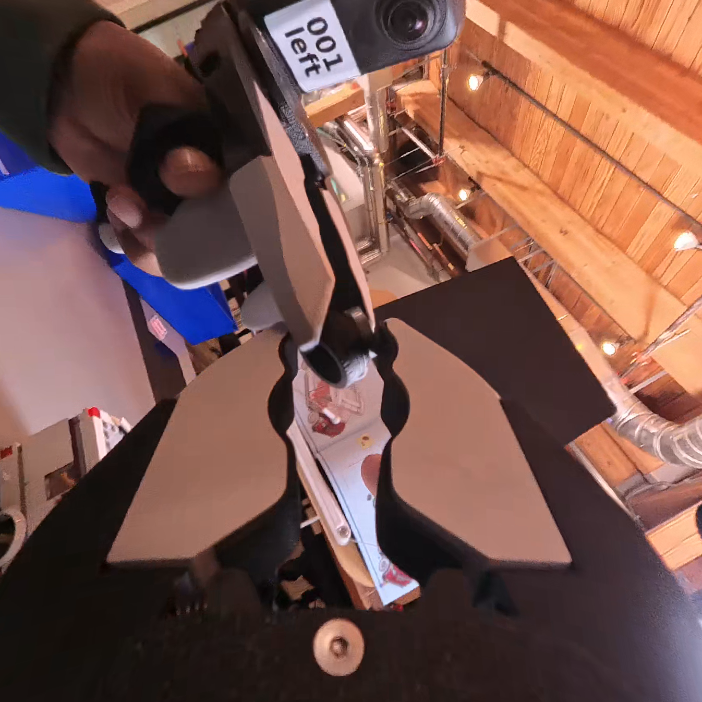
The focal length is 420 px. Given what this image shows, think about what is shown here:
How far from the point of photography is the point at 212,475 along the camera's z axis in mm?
75

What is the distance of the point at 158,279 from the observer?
69.0cm

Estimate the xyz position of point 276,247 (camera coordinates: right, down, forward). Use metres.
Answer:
(-0.021, -0.029, 0.118)

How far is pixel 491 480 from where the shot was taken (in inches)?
2.97

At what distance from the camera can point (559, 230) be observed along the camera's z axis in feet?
11.273

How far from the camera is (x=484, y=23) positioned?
2916 mm

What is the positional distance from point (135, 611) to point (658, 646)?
0.068 meters

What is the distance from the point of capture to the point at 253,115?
0.122 m

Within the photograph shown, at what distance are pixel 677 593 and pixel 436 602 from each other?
0.112 feet

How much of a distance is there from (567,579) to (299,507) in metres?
0.044

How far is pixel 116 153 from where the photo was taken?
0.569ft

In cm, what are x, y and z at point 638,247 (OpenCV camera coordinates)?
(208.7, -75.6, 313.2)

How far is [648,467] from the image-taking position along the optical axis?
12.301 feet

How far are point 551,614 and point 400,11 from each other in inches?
8.14

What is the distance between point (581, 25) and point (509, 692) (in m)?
3.489

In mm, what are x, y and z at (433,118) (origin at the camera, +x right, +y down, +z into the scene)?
(790, -2274, 4145)

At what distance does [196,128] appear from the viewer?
0.448 ft
